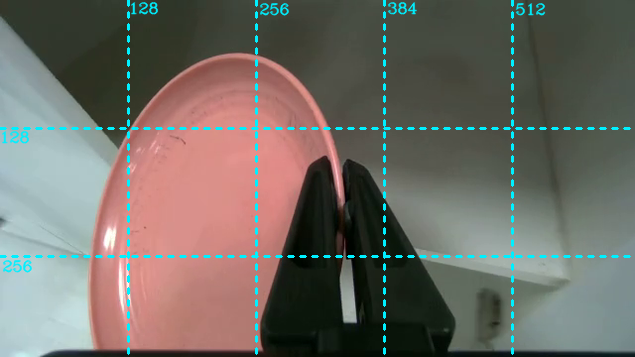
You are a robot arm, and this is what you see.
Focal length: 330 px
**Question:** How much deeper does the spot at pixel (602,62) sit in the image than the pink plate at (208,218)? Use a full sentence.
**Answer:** The spot at pixel (602,62) is more remote from the camera than the pink plate at (208,218) by 7.4 centimeters.

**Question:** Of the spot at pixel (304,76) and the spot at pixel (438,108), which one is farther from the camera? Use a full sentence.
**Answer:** Of the spot at pixel (438,108) and the spot at pixel (304,76), the one farther from the camera is the spot at pixel (304,76).

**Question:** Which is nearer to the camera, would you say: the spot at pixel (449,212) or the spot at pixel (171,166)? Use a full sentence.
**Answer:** Between the spot at pixel (449,212) and the spot at pixel (171,166), the lens is nearest to the spot at pixel (171,166).

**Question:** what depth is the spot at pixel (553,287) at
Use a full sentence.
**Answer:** Looking through the camera, the spot at pixel (553,287) is about 23.2 centimeters away.

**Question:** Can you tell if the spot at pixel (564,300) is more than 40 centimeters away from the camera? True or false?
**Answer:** false

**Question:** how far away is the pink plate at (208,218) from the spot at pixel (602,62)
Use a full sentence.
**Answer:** Measured in 3D, the distance from the spot at pixel (602,62) to the pink plate at (208,218) is 29.6 centimeters.

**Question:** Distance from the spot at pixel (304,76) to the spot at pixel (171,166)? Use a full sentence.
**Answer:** The vector from the spot at pixel (171,166) to the spot at pixel (304,76) has a length of 28.1 centimeters.

